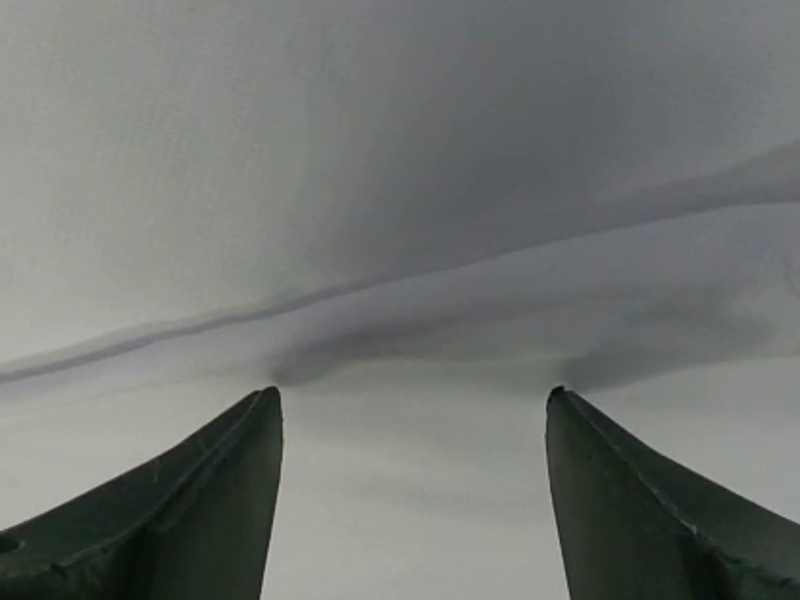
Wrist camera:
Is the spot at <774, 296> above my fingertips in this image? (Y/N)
Y

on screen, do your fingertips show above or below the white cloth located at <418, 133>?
below

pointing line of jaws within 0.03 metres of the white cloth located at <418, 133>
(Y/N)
N

